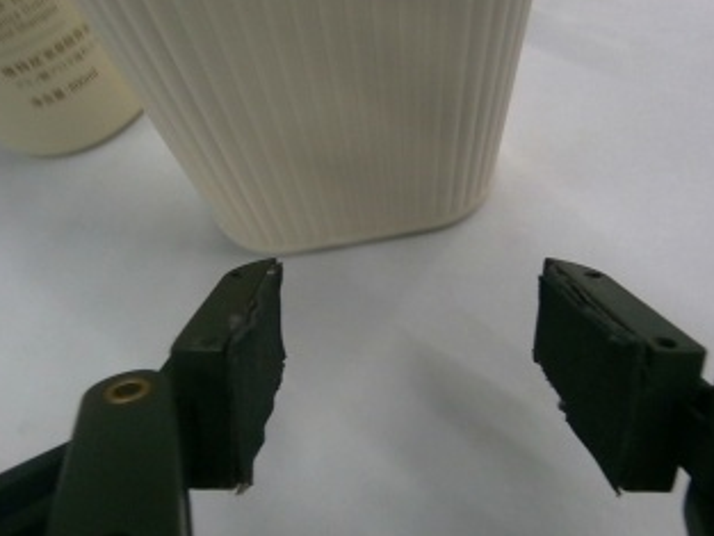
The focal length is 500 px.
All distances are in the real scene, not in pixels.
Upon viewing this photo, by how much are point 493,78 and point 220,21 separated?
0.063 meters

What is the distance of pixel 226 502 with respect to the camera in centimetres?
13.3

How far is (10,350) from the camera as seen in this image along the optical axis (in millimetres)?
161

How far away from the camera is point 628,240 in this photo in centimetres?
15.4

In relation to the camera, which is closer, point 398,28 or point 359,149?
point 398,28

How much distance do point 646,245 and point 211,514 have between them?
0.150 m

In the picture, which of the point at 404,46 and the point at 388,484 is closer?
the point at 404,46

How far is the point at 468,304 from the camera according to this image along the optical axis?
0.494ft

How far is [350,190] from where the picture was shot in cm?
14.1

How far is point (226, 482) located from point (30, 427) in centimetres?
10.9

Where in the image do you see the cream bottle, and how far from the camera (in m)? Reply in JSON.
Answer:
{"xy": [21, 71], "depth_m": 0.163}

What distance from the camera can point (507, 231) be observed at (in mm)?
160

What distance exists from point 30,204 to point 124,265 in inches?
2.05

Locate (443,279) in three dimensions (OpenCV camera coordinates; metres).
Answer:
(0.027, 0.004, 0.155)

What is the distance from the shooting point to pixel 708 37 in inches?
7.42

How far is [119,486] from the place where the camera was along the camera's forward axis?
53 mm

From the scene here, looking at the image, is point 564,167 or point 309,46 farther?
point 564,167

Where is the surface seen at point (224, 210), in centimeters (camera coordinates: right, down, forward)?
(-3.9, -1.7, 14.8)
